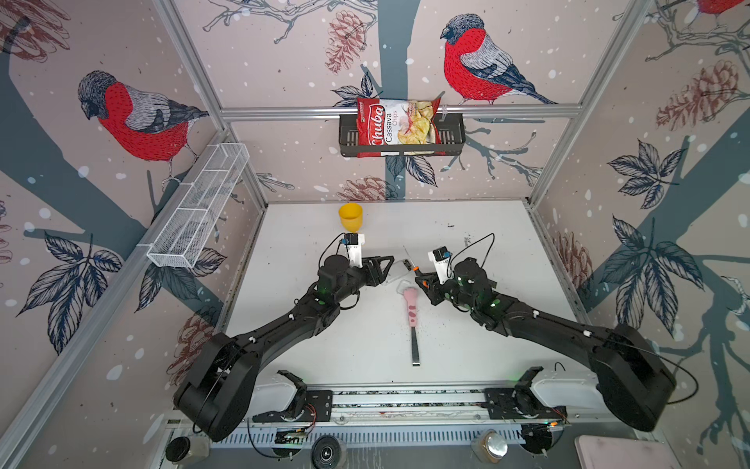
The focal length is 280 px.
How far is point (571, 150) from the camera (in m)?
1.037
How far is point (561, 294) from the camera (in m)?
0.959
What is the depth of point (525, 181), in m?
1.215
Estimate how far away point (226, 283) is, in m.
1.010
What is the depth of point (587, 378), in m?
0.520
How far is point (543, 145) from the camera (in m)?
1.076
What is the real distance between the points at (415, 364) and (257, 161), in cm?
92.5
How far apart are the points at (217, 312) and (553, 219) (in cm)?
129.5
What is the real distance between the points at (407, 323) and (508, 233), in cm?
55.8
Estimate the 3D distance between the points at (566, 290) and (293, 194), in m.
1.127
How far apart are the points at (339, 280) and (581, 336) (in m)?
0.468
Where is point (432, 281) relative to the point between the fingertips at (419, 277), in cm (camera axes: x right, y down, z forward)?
2.5, -0.5, -8.3
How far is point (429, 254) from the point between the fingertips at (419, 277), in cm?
11.3
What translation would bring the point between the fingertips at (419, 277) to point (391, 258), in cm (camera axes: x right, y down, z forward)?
-8.5, -6.2, -6.0
